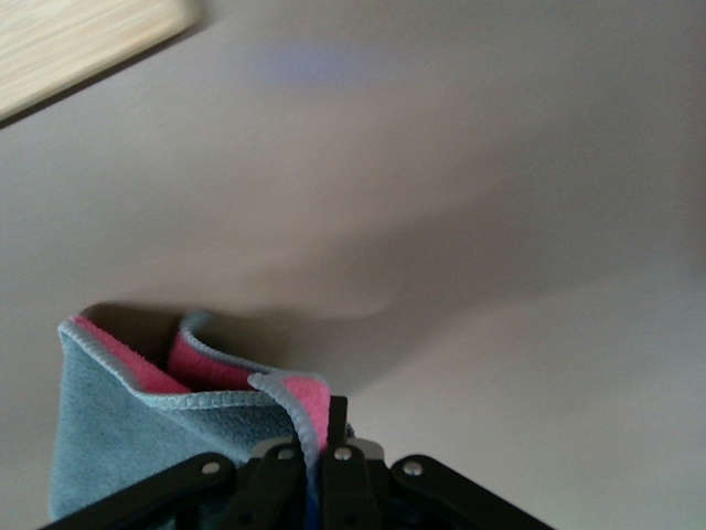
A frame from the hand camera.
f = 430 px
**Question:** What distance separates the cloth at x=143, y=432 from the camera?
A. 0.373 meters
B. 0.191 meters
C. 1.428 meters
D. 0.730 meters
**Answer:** B. 0.191 meters

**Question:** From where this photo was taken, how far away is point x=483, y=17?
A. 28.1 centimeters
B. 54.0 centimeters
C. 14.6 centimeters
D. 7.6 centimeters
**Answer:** C. 14.6 centimeters

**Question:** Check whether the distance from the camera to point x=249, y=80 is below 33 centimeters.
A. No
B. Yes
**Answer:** B. Yes

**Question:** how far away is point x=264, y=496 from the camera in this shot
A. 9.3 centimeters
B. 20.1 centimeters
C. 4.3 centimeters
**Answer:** A. 9.3 centimeters

